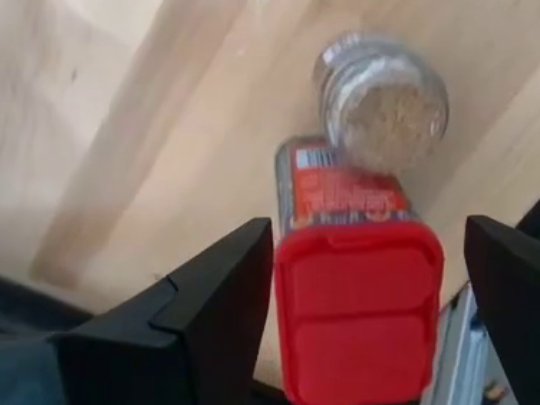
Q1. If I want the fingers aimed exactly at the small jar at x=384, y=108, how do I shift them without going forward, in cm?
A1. 0.8 to the right, then 2.3 up

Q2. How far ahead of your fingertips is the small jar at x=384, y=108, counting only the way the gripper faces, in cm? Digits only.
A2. 3.4

